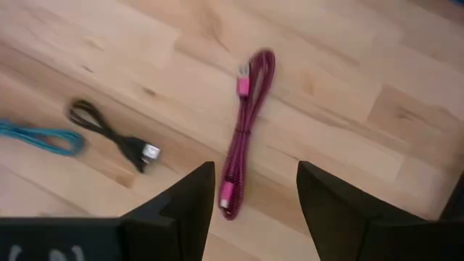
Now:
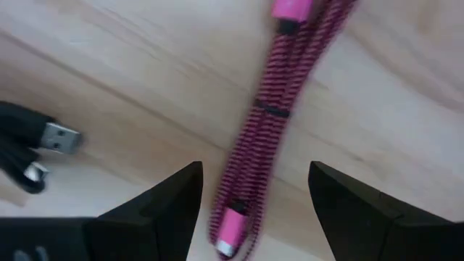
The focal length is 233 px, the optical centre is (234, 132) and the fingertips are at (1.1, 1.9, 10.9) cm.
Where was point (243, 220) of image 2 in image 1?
[233, 187]
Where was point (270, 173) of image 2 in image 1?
[246, 166]
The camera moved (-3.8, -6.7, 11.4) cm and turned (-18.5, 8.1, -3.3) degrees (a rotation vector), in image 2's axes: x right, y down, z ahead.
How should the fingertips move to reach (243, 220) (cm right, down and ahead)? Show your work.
Same point in image 1: (233, 187)
Lens distortion: small
With the camera's turn undone = (233, 187) rotated by (18.5, -8.1, 3.3) degrees = (199, 110)
Parallax in y = 110 - 220 = -110 px
Pixels from centre = 110 - 132 = -22 px
Depth = (focal length · move down - pixels from centre · move ahead) / parallax = (233 · (-6.7) - (-22) · 11.4) / (-110) = (-1561.1 - (-250.8)) / (-110) = -1310.3 / (-110) = 11.9 cm
Right of the camera = (x - centre x) · depth / focal length = (243 - 234) · 11.9 / 233 = 0.5 cm
Down from the camera = (y - centre y) · depth / focal length = (220 - 132) · 11.9 / 233 = 4.5 cm
Offset = (right, down, depth) - fingertips = (0.5, 4.5, 11.9) - (1.1, 1.9, 10.9) = (-0.6, 2.6, 1.0) cm
Is that point where the fingertips would close? no
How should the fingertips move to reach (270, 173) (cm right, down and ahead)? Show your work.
Same point in image 1: (246, 166)
Lens distortion: small
With the camera's turn undone = (246, 166) rotated by (18.5, -8.1, 3.3) degrees = (213, 90)
Parallax in y = 90 - 173 = -83 px
Pixels from centre = 90 - 132 = -42 px
Depth = (focal length · move down - pixels from centre · move ahead) / parallax = (233 · (-6.7) - (-42) · 11.4) / (-83) = (-1561.1 - (-478.8)) / (-83) = -1082.3 / (-83) = 13.0 cm
Right of the camera = (x - centre x) · depth / focal length = (270 - 234) · 13.0 / 233 = 2.0 cm
Down from the camera = (y - centre y) · depth / focal length = (173 - 132) · 13.0 / 233 = 2.3 cm
Offset = (right, down, depth) - fingertips = (2.0, 2.3, 13.0) - (1.1, 1.9, 10.9) = (0.9, 0.4, 2.1) cm
Is that point where the fingertips would close? no
